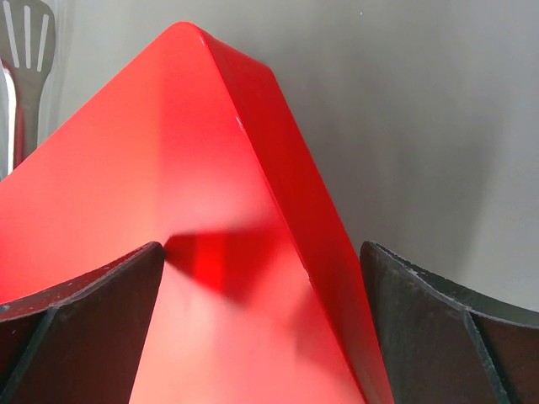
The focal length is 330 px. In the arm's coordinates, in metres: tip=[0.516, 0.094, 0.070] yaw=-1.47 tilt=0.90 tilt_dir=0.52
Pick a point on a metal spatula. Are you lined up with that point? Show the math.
Metal spatula: at (27, 20)
Spot straight below the gripper: (261, 249)
Error right in the image ≈ -0.225 m
Error up in the image ≈ 0.157 m
Image right, in the arm's axes = (cos(yaw), sin(yaw)) = (cos(-1.47), sin(-1.47)) = (0.101, -0.995)
Image up, in the arm's axes = (-sin(yaw), cos(yaw)) = (0.995, 0.101)
Move = error right × image right + error up × image up = -0.225 × (0.101, -0.995) + 0.157 × (0.995, 0.101) = (0.133, 0.240) m
New position = tip + move = (0.516, 0.094) + (0.133, 0.240) = (0.649, 0.334) m
Length of the move = √(0.133² + 0.240²) = 0.274 m
Lined up (within 0.02 m)? 0.274 ≥ 0.02, so no
